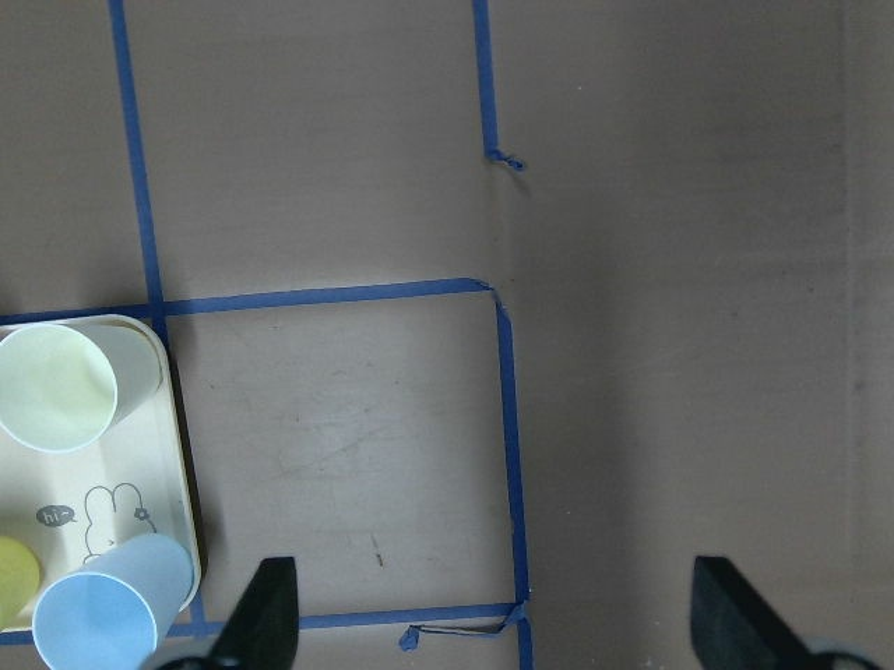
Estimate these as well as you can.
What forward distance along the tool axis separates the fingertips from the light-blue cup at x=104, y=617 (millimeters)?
264 millimeters

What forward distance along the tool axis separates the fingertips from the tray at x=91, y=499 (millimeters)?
299 millimeters

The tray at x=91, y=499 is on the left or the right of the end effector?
Left

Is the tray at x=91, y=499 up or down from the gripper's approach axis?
Down

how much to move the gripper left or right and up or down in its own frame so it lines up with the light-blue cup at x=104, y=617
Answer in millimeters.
Left by 252 millimeters, down by 166 millimeters

